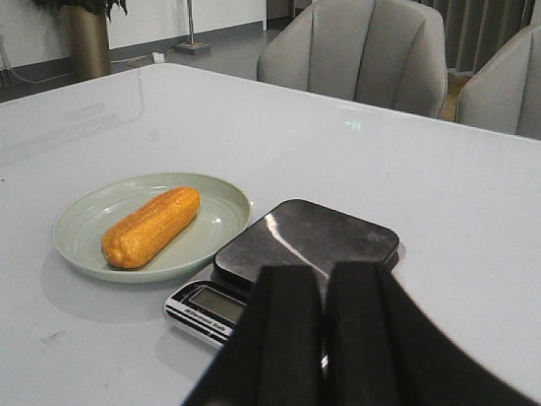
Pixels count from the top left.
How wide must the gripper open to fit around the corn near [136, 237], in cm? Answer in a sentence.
The width across the corn near [136, 237] works out to 4.3 centimetres.
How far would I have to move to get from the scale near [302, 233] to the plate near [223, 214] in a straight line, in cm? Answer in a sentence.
The scale near [302, 233] and the plate near [223, 214] are 12.1 centimetres apart.
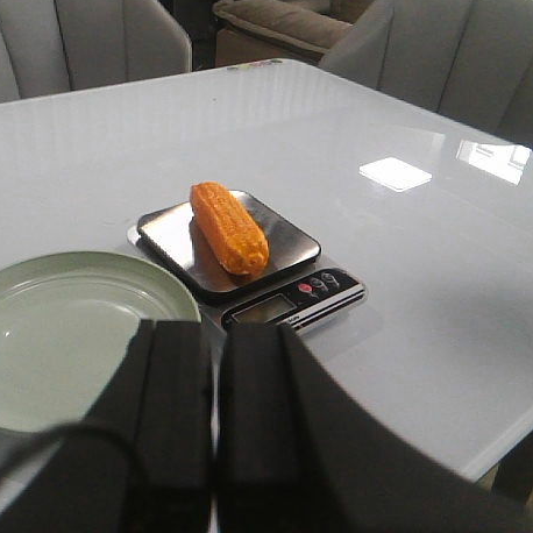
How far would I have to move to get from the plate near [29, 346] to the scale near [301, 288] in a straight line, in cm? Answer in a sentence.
The plate near [29, 346] and the scale near [301, 288] are 23.2 centimetres apart.
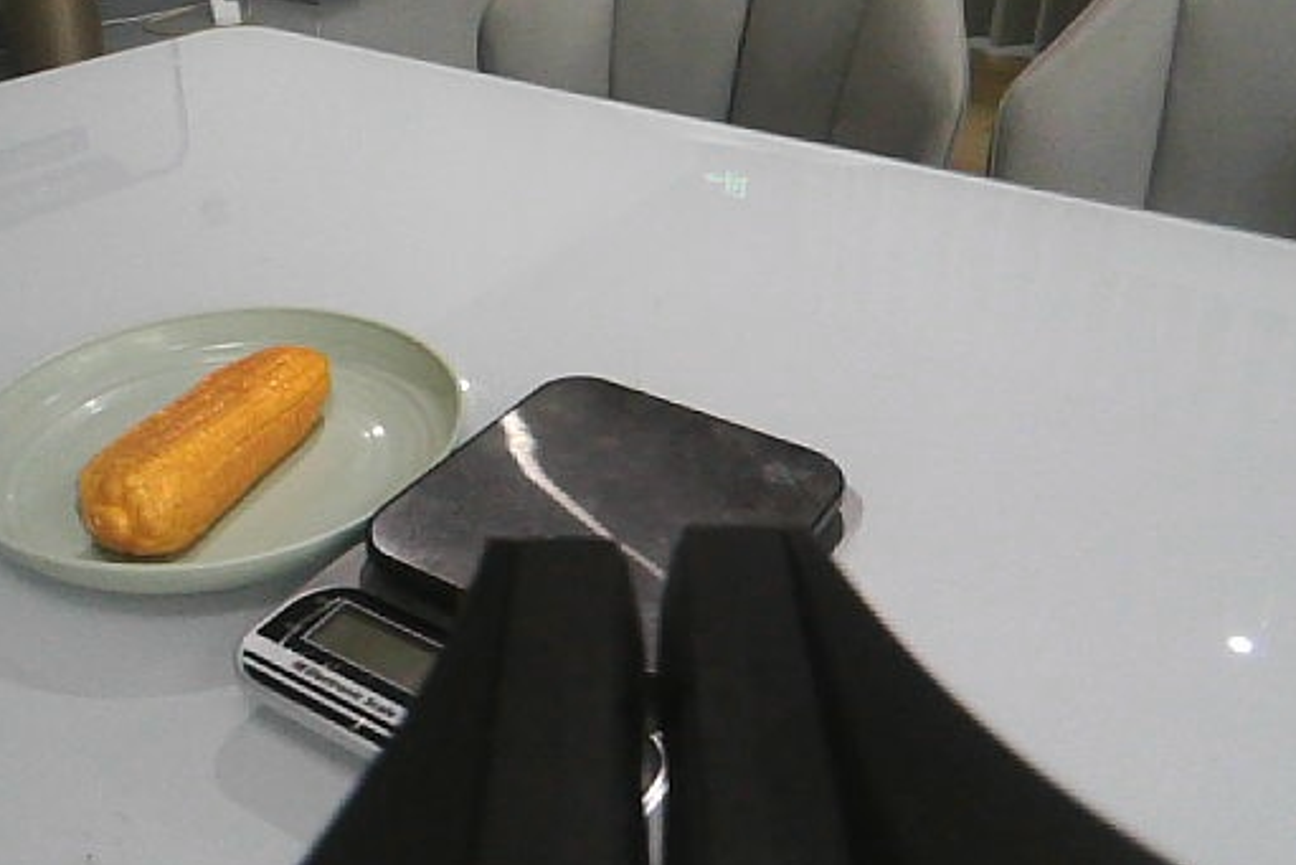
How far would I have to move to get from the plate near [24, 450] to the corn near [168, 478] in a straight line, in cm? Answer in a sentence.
The plate near [24, 450] and the corn near [168, 478] are 10.5 centimetres apart.
